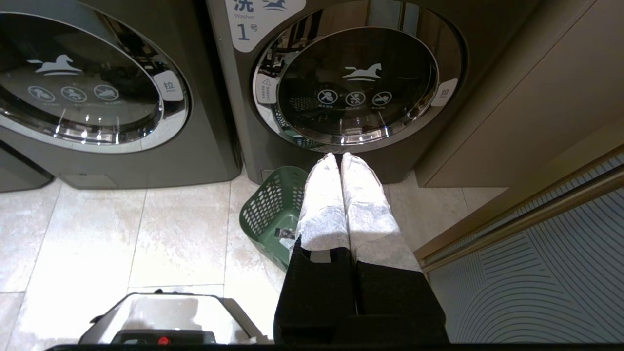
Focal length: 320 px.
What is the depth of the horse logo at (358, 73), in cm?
79.5
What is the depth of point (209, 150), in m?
1.083
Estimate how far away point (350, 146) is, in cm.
100.6
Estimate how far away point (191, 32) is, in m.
0.682
